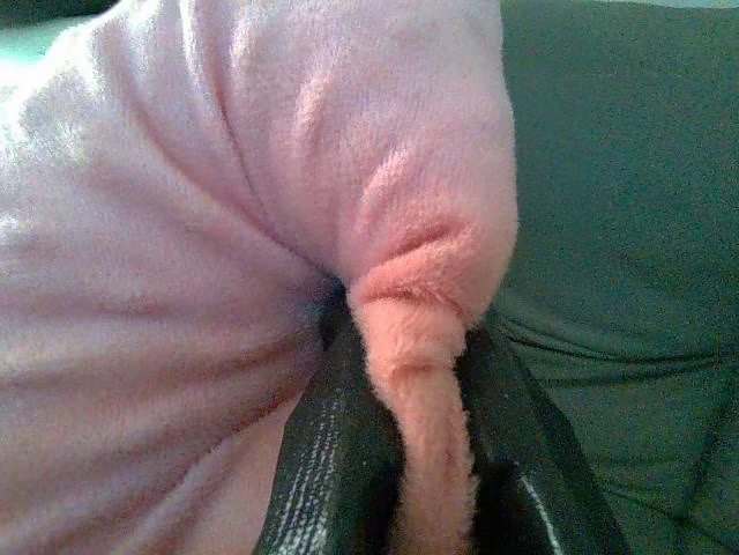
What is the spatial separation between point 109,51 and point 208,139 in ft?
0.097

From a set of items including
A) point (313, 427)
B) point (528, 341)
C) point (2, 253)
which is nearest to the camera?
point (313, 427)

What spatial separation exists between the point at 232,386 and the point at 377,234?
4.6 centimetres

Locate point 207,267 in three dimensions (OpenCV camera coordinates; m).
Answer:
(-0.032, -0.001, 0.093)

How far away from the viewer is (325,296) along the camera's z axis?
0.335 feet

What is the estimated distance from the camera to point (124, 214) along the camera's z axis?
0.296ft

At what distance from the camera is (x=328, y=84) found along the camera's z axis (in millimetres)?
79

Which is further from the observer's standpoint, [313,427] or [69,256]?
[69,256]

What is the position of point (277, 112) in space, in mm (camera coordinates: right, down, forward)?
(-17, -29, 85)

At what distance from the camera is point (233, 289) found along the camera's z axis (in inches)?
3.75

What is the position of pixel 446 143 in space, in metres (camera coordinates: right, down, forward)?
(0.012, -0.020, 0.072)

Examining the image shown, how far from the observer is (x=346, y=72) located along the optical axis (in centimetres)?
7.9

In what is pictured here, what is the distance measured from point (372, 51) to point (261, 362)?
65 millimetres

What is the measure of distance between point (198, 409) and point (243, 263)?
3.0 cm

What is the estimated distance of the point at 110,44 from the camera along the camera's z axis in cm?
9.6

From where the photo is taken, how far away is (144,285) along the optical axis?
0.290 feet

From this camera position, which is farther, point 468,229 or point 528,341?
point 528,341

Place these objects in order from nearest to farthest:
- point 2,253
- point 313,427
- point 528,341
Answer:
point 313,427 < point 2,253 < point 528,341

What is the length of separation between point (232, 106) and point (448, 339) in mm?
61

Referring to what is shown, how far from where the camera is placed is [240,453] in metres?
0.092

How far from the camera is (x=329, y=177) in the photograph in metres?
0.081
